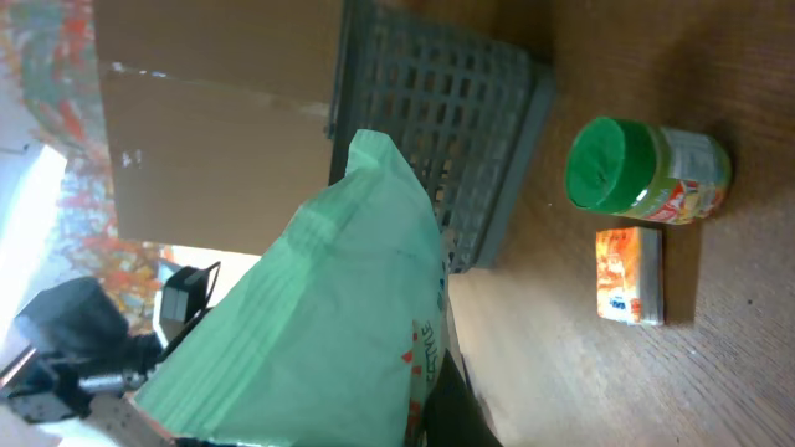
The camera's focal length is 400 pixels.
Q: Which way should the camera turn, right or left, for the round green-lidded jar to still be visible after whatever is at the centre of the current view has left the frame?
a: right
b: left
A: a
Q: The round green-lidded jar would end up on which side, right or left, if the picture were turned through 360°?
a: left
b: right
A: b
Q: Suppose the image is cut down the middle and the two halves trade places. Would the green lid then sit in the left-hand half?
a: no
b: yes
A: b
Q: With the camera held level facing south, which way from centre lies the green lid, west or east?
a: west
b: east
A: a
